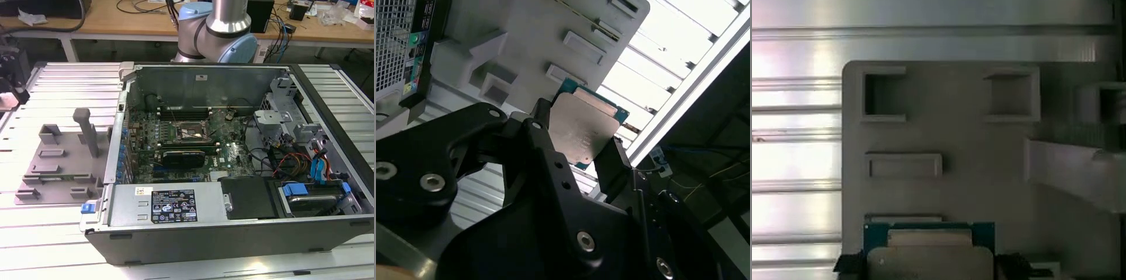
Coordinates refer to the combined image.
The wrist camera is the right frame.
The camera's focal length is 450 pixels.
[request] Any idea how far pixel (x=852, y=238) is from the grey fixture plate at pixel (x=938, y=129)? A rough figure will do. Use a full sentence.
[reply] The grey fixture plate at pixel (x=938, y=129) lies at a distance from pixel (x=852, y=238) of about 0.11 meters.
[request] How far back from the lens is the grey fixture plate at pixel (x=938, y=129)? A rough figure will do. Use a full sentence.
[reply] Measured from the camera, the grey fixture plate at pixel (x=938, y=129) is 0.35 meters away.
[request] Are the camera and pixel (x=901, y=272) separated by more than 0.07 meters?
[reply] Yes
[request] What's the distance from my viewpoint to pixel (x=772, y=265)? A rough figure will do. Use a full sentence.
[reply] Seen from the camera, pixel (x=772, y=265) lies at a depth of 0.34 meters.
